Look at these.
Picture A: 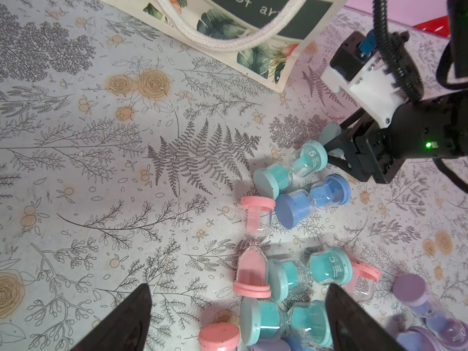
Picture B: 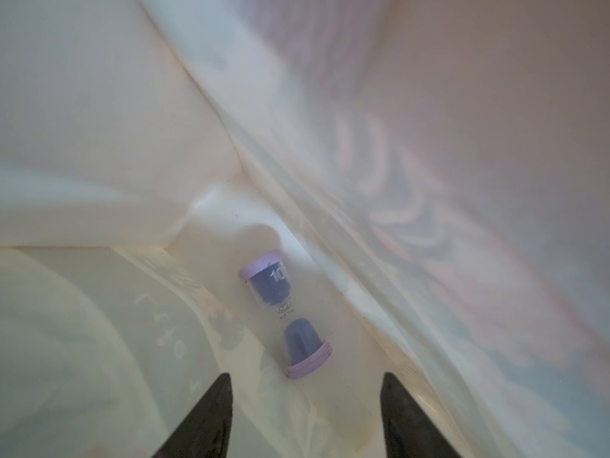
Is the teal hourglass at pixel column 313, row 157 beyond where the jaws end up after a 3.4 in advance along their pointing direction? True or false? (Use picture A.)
true

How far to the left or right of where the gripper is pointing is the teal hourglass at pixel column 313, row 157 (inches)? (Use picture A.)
right 3.7

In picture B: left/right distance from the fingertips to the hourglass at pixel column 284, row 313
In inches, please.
left 0.9

